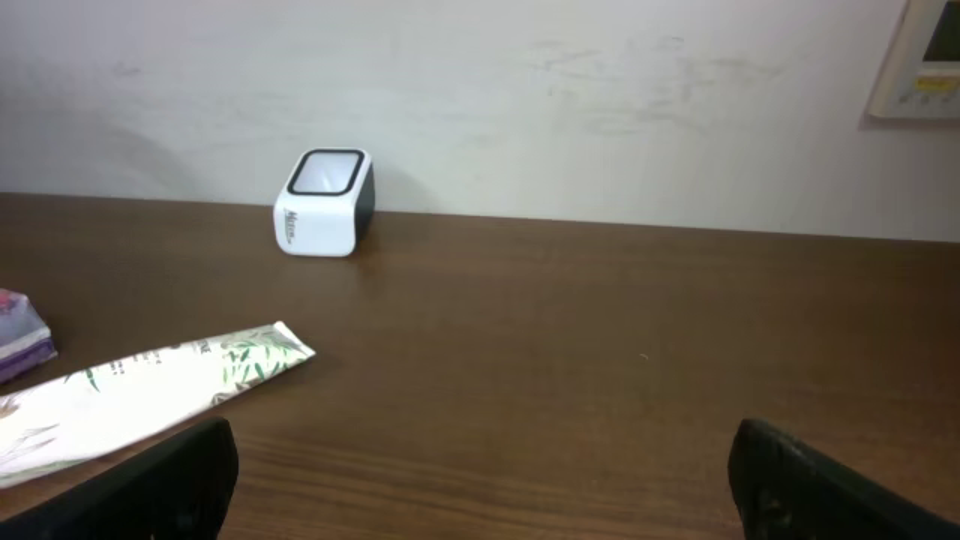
Q: How far laterally do the gripper fingers have to travel to be aligned with the purple packet (m)?
A: Just about 0.340 m left.
Q: How far in front of the tool tip does the purple packet sit along the tool axis, ignoring sideways offset (m)?
A: Roughly 0.231 m.
